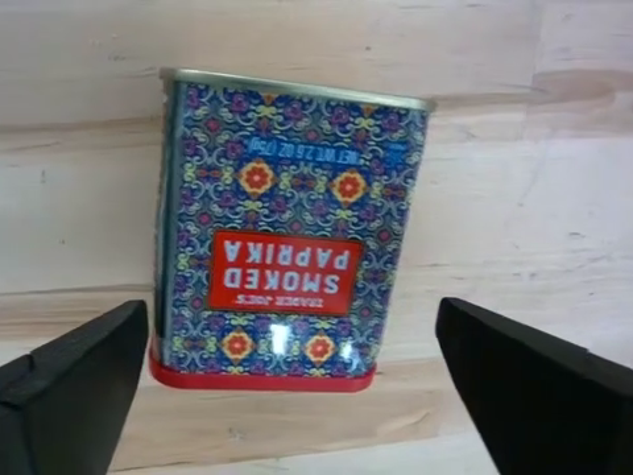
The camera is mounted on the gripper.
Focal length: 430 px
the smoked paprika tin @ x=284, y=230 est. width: 6.6 cm
